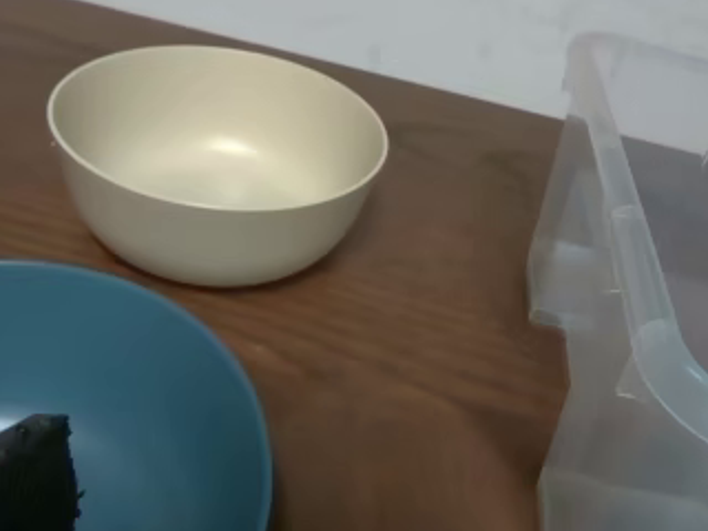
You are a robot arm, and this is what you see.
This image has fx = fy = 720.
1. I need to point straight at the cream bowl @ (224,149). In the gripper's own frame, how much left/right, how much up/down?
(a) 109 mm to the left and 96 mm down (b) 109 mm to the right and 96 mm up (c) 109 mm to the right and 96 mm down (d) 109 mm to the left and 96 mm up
a
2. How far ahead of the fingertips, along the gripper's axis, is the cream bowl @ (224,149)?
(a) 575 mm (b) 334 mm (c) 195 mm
b
